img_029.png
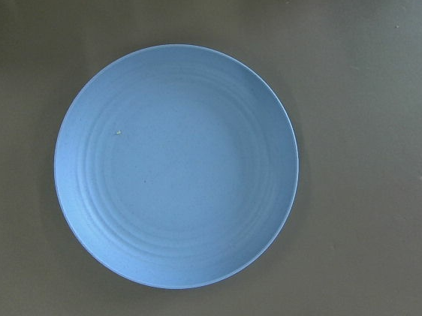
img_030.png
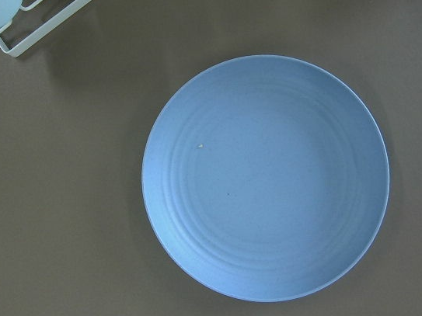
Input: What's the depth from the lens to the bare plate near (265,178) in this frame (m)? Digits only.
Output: 0.355
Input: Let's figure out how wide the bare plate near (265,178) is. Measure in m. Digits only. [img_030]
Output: 0.230
